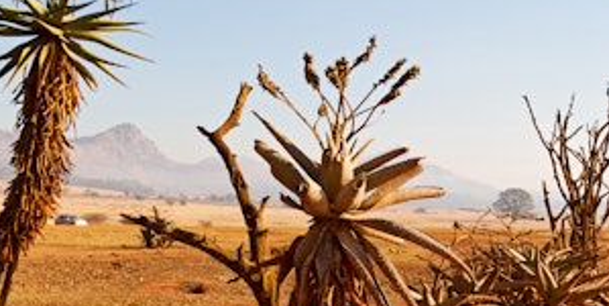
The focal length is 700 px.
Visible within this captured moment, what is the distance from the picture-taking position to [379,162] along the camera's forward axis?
650cm

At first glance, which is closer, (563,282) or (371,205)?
(371,205)

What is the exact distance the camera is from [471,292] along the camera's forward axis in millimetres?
9622

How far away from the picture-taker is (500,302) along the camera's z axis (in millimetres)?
10468

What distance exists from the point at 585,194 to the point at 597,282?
596cm

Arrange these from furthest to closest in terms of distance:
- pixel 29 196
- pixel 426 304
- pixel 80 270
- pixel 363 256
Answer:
1. pixel 80 270
2. pixel 29 196
3. pixel 426 304
4. pixel 363 256

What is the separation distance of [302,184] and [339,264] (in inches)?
30.1

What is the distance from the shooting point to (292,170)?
6294 mm

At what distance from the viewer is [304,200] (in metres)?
5.91

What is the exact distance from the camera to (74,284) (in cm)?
2527

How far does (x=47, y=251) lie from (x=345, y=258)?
3096cm

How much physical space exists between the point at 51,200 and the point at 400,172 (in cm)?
1145

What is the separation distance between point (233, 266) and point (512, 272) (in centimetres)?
595

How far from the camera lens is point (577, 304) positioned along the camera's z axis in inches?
434

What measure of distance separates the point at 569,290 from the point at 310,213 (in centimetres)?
618

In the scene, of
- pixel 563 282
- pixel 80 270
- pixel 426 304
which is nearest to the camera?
pixel 426 304

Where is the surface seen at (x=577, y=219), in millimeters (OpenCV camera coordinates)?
(6721, 1631, 17653)

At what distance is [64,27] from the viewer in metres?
15.0

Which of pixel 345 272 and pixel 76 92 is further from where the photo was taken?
pixel 76 92

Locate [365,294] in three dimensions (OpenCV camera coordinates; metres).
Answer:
(0.55, 1.28, 6.41)

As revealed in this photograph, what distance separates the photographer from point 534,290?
35.7 feet

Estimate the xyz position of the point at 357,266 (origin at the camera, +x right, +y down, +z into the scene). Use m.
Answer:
(0.44, 0.94, 5.89)
